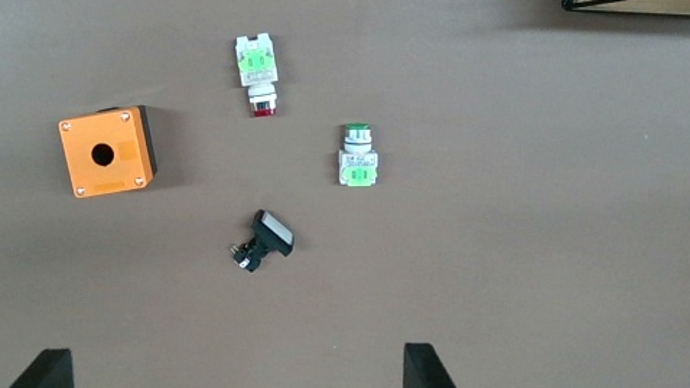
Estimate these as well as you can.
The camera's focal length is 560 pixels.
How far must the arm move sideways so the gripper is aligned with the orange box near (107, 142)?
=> 6.0 inches to the left
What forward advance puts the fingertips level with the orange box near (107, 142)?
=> ~14.6 inches
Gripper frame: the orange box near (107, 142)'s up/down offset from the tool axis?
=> 1.4 inches up
